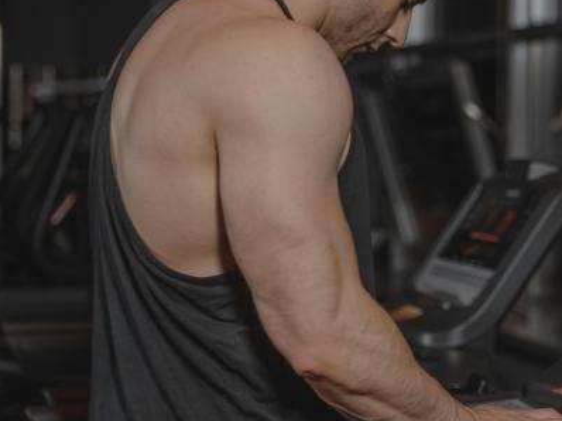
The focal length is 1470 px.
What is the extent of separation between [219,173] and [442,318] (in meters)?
1.13

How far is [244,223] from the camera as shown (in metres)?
1.61

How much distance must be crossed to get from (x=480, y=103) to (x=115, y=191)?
11.0ft

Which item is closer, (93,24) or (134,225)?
(134,225)

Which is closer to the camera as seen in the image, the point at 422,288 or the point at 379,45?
the point at 379,45

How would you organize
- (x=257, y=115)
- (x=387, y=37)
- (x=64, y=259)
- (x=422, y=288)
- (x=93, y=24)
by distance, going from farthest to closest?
(x=93, y=24), (x=64, y=259), (x=422, y=288), (x=387, y=37), (x=257, y=115)

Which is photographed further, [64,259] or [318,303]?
[64,259]

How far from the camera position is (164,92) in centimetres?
172

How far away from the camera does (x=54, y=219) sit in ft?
17.6

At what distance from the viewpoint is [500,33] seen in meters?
4.61

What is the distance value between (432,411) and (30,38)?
6.96m

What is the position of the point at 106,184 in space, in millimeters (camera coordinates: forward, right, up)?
(1810, -212, 32)

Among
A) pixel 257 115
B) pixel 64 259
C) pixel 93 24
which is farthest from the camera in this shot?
pixel 93 24

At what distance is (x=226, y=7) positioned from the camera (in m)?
1.73

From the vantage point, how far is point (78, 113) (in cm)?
518

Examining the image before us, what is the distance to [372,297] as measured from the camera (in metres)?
1.73

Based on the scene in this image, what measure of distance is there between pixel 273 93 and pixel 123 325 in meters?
0.39

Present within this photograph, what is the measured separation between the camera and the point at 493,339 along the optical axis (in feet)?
8.82

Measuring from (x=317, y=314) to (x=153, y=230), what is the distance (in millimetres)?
240

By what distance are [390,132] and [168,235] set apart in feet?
13.3

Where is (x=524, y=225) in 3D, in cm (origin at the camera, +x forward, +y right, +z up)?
(266, 44, -3)

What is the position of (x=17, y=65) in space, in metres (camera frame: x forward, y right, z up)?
(8.34, -1.47, 0.81)

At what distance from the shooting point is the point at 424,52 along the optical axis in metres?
5.38
